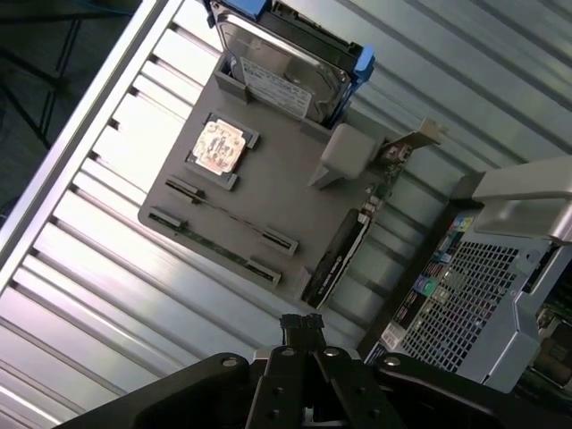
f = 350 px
1. What's the spatial distance between point (x=183, y=129) and point (x=569, y=248)?
[a] 13.2 inches
[b] 8.2 inches
a
2. which one is more distant point (x=569, y=248) or point (x=169, y=233)
[a] point (x=569, y=248)
[b] point (x=169, y=233)
b
3. How far does point (x=129, y=112) lie from the point of view of this shot?
[a] 20.3 inches
[b] 14.4 inches
b
4. Determine whether point (x=175, y=137) is positioned farther from the camera than point (x=186, y=389).
[a] Yes
[b] No
a
5. What's the depth of point (x=183, y=129) in this frame?
[a] 14.2 inches
[b] 26.9 inches
[c] 7.5 inches
a
6. So how far away from us is point (x=412, y=90) in this picture?
[a] 14.8 inches
[b] 47.8 inches
[c] 26.5 inches
a
7. Please estimate how far point (x=169, y=233) lies from point (x=129, y=112).
[a] 21.8 inches
[b] 13.7 inches
[c] 8.6 inches
[d] 5.5 inches
d
